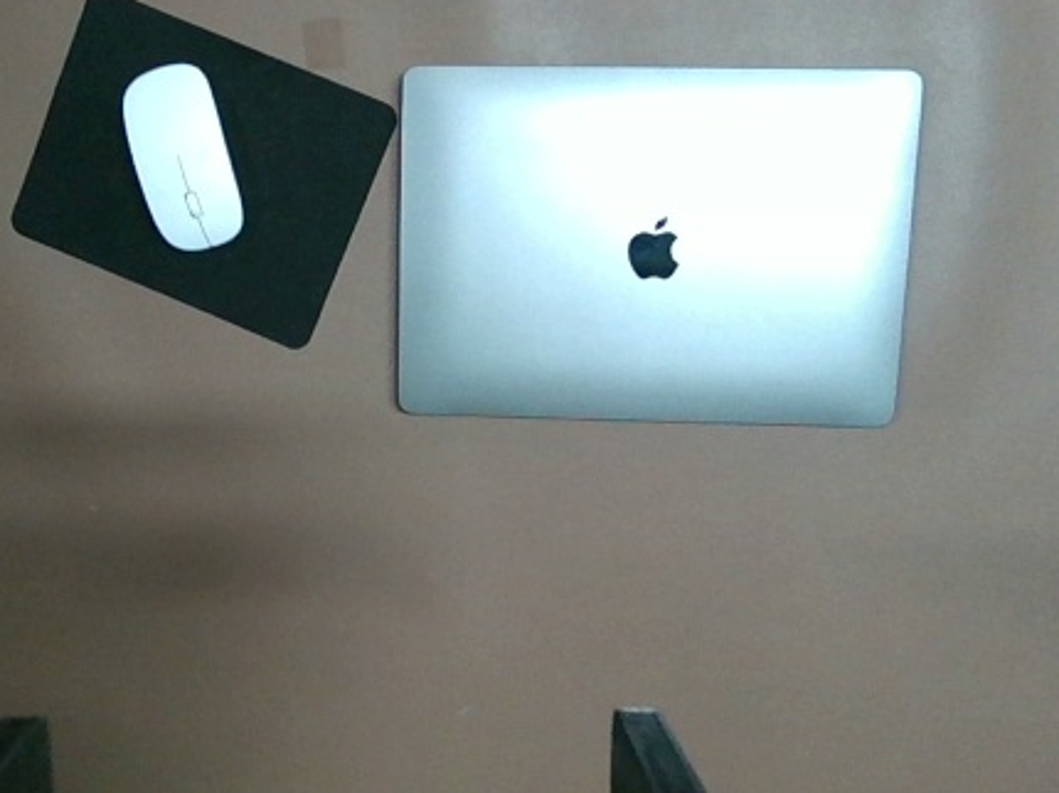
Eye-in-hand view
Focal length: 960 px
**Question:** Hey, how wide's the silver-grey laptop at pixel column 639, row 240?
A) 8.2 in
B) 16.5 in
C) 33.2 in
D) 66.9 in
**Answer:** A)

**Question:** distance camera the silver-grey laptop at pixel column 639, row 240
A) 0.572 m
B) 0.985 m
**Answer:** A)

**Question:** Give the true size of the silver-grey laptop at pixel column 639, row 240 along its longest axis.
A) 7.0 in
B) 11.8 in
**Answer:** B)

